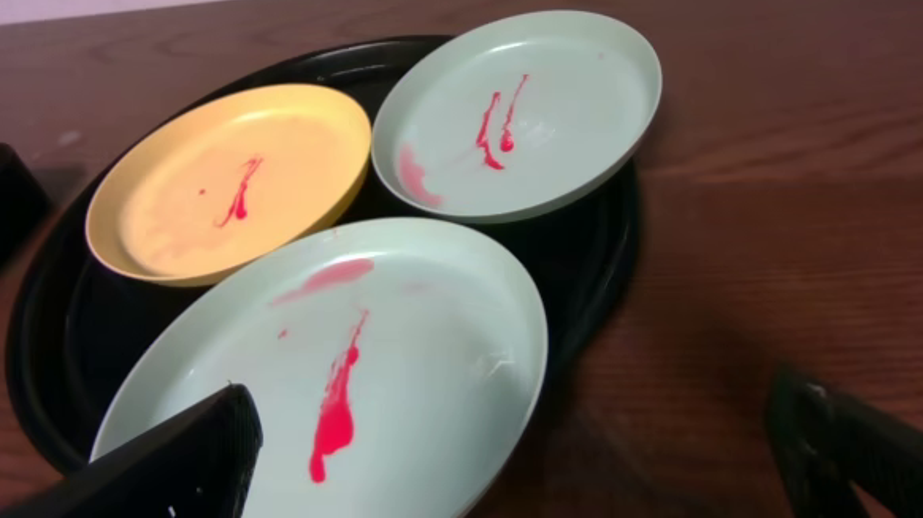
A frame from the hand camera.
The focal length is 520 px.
What's the distance to the small tray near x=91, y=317 from the camera position? Answer in a sentence.
Answer: From the lens, the small tray is about 11.5 inches away.
Can you confirm the small tray lies to the right of the end effector?
Answer: no
Are the gripper fingertips closer than 20 inches to the pale mint-white plate near x=513, y=119?
Answer: yes
